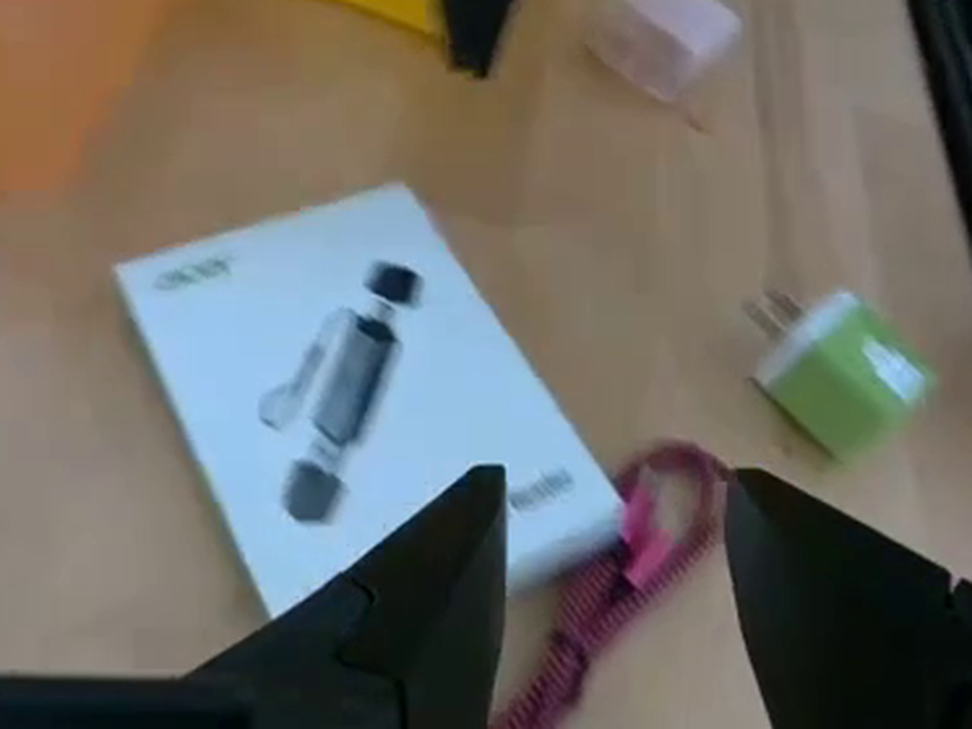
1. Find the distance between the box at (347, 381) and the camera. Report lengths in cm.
20.3 centimeters
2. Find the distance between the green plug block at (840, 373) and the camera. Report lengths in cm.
24.7 centimeters
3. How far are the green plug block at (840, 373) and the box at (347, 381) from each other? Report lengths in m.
0.142 meters
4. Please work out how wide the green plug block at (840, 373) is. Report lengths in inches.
1.6 inches
